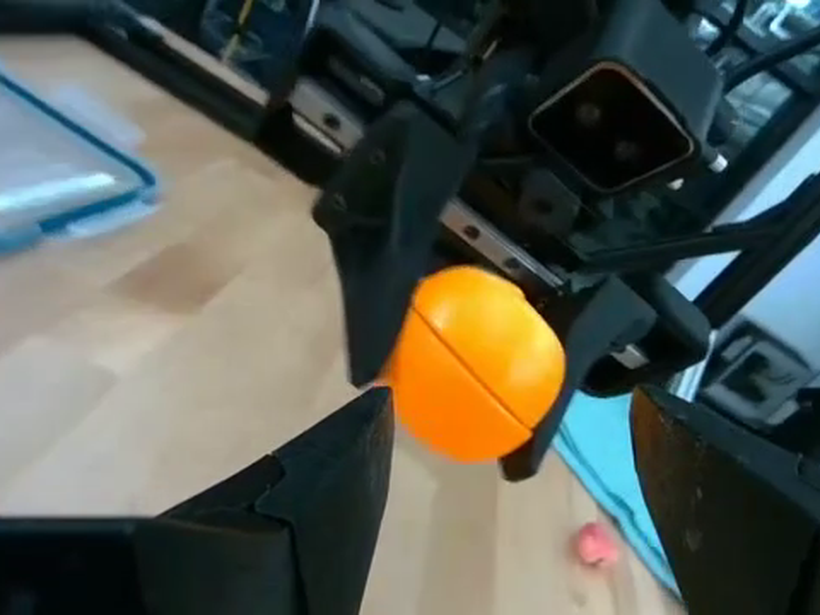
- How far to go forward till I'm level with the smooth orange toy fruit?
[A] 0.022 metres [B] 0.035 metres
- B
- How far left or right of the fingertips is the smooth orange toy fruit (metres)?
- 0.003 metres left
